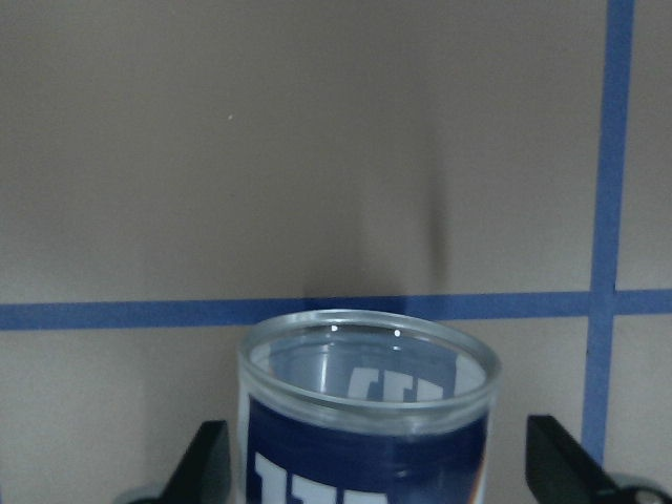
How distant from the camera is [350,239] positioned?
0.181 m

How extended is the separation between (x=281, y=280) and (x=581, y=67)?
135 mm

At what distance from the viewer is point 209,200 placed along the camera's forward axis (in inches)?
6.94

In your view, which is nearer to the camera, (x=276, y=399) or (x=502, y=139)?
(x=276, y=399)

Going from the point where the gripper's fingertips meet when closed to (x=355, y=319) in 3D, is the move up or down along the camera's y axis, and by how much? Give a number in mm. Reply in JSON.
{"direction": "up", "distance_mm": 33}

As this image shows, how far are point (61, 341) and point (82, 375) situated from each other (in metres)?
0.015

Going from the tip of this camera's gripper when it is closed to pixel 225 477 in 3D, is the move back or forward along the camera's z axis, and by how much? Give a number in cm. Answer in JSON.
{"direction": "back", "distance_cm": 1.9}

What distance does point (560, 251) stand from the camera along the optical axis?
0.611 feet

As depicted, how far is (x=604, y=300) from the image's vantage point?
0.190 meters

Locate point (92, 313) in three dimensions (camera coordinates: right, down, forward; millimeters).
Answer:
(-90, 22, 179)

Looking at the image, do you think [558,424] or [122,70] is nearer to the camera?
[558,424]

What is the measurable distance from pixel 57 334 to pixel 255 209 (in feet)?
0.285

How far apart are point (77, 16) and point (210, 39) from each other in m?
0.045

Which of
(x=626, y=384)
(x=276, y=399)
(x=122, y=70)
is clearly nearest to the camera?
(x=276, y=399)

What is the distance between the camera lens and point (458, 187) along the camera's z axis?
18.1 cm

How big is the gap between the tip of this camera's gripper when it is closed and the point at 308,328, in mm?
44

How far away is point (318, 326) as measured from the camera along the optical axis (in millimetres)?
184

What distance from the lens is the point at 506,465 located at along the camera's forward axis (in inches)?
7.76

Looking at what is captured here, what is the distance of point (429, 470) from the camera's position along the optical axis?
119mm

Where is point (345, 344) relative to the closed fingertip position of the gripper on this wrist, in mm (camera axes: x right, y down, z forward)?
(-9, -23, 26)

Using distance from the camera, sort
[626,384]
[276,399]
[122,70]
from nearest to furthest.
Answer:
[276,399]
[122,70]
[626,384]

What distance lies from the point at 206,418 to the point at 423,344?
0.088 m

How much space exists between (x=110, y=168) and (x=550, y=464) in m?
0.168

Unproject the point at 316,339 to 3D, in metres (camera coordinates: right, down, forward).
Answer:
(-0.008, 0.033, 0.185)

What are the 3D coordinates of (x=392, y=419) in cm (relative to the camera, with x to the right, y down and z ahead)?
(1.3, 3.9, 11.5)

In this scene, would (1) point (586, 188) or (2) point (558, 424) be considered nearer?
(2) point (558, 424)

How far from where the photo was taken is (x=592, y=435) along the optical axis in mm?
198
